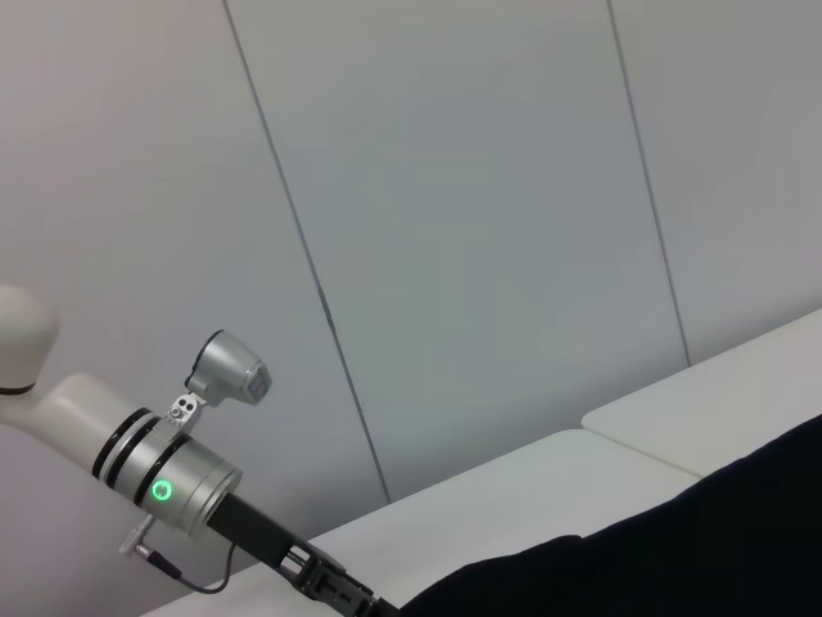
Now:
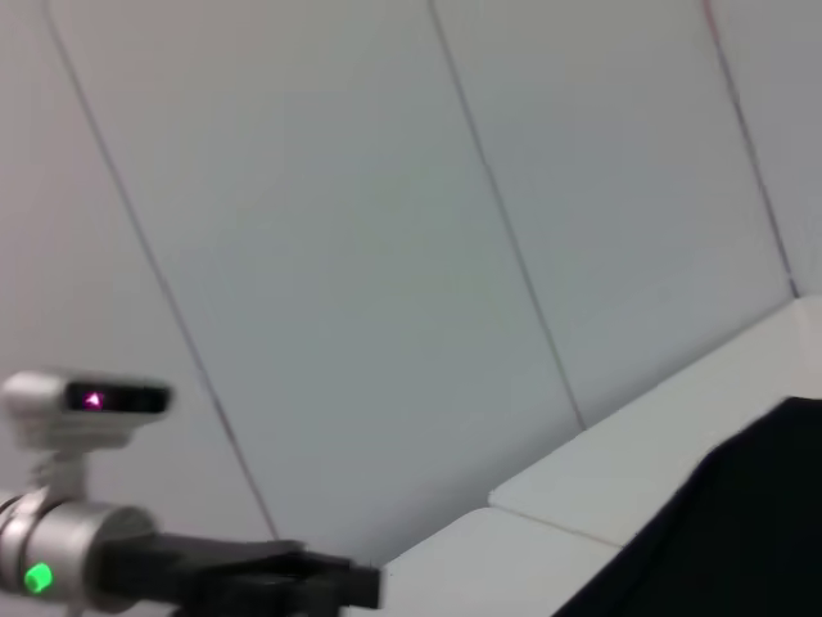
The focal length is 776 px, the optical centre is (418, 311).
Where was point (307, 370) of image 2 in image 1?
[411, 268]
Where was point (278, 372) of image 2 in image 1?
[382, 266]
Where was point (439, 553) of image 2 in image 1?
[525, 466]
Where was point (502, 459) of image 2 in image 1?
[598, 383]
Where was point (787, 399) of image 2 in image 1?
out of view
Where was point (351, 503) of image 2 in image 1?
[439, 405]
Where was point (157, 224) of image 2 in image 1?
[278, 99]
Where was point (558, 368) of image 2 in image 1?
[670, 297]
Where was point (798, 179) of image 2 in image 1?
out of view
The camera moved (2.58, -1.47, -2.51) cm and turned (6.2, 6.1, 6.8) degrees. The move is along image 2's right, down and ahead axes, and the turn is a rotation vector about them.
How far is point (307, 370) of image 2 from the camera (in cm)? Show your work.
In image 1: (411, 268)
Lens distortion: small
Without the rotation = (411, 268) rotated by (-6.2, -6.1, -6.8) degrees = (328, 358)
Shift in x = 328 - 307 = 21 px
Pixels from centre = 328 - 418 = -90 px
Depth = (focal length * move right - pixels from centre * move ahead) / shift = (776 * 2.58 - (-90) * (-2.51)) / 21 = (2002.08 - 225.9) / 21 = 1776.18 / 21 = 84.6 cm
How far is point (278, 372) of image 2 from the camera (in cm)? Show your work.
In image 1: (382, 266)
Lens distortion: small
Without the rotation = (382, 266) rotated by (-6.2, -6.1, -6.8) degrees = (298, 359)
Shift in x = 298 - 278 = 20 px
Pixels from centre = 298 - 418 = -120 px
Depth = (focal length * move right - pixels from centre * move ahead) / shift = (776 * 2.58 - (-120) * (-2.51)) / 20 = (2002.08 - 301.2) / 20 = 1700.88 / 20 = 85.0 cm
